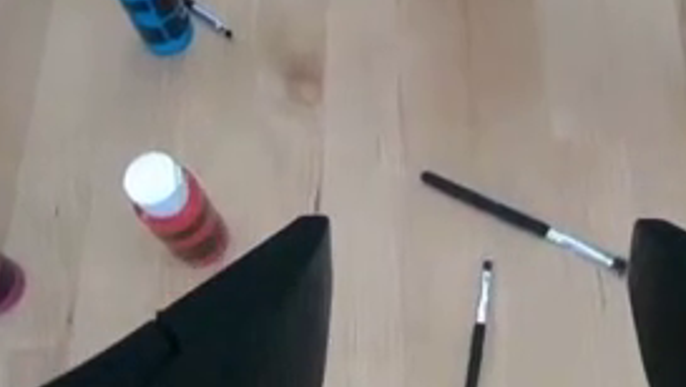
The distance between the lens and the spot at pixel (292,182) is 50.3 centimetres.
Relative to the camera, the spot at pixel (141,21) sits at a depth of 50.8 centimetres.
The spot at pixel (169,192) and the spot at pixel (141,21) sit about 15.5 centimetres from each other.
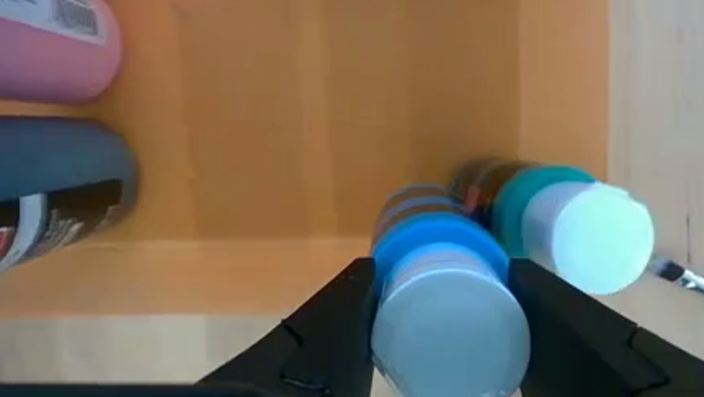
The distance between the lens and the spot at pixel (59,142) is 18.1 centimetres.
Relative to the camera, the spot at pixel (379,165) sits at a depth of 22.4 centimetres.
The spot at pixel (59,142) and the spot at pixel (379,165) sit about 11.7 centimetres from each other.
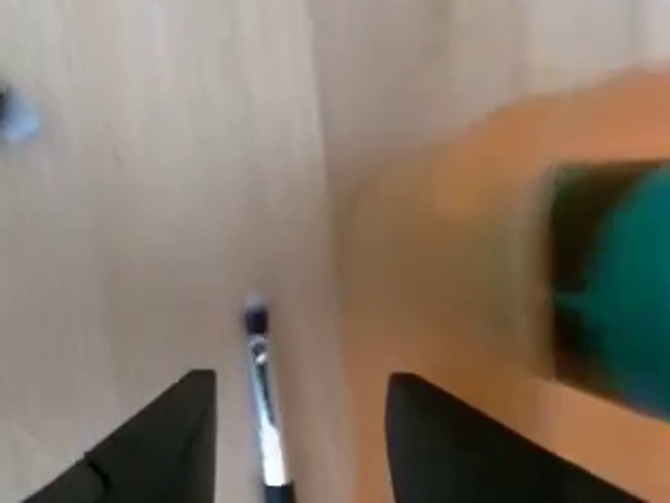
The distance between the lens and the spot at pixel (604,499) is 6.8 centimetres.
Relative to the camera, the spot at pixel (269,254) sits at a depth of 13.8 centimetres.
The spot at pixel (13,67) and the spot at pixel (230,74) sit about 3.9 centimetres from each other.
